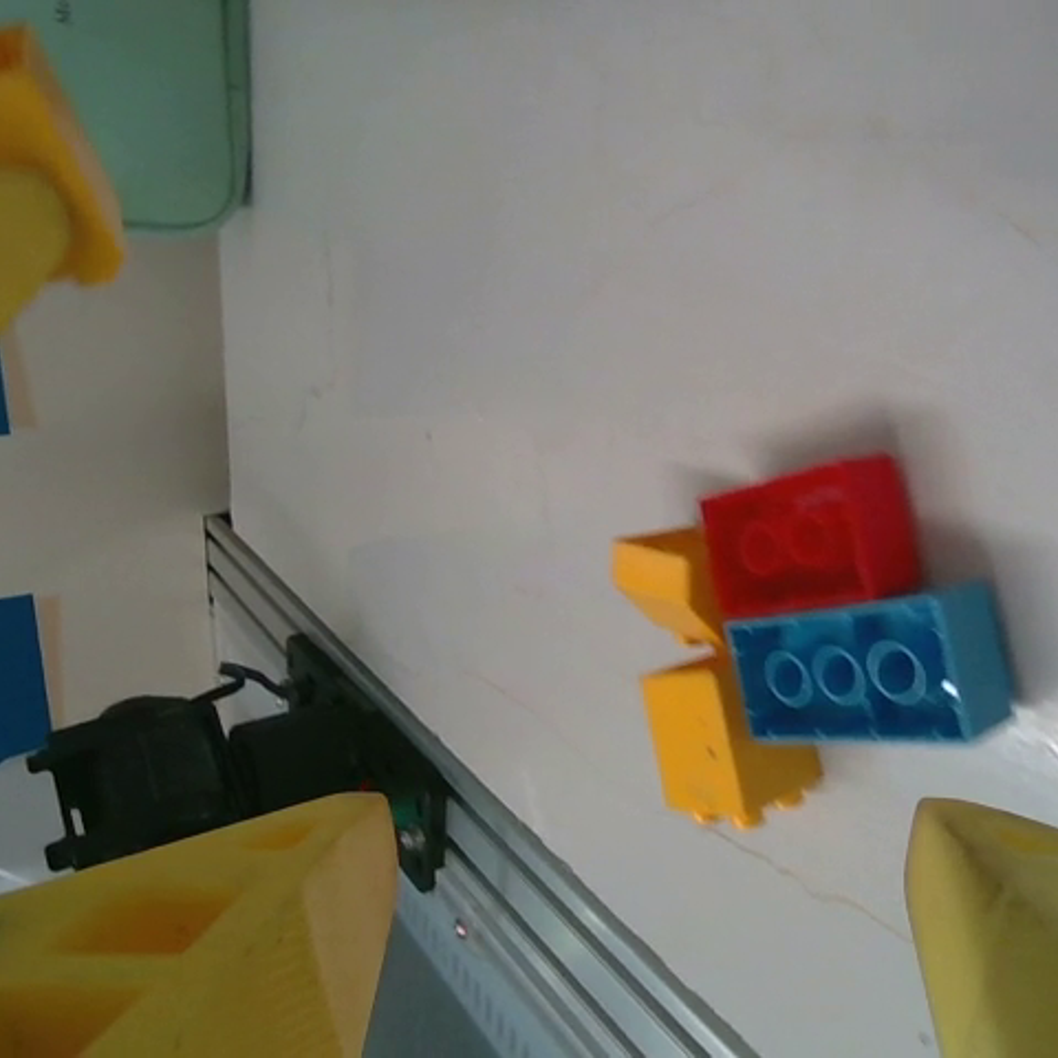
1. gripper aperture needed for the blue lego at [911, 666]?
For the blue lego at [911, 666], the width is 3.0 cm.
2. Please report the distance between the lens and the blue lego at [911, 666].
The depth at the blue lego at [911, 666] is 18.7 cm.
